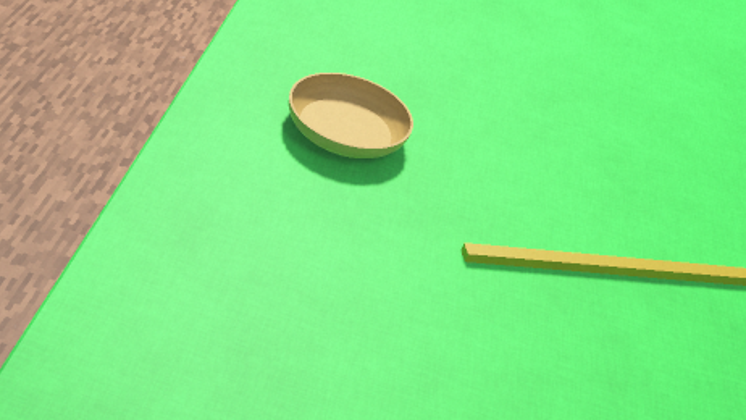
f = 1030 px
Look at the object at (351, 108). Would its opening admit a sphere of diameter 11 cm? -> no
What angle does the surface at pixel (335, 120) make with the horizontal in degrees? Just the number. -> 0
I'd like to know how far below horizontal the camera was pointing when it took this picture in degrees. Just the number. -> 37
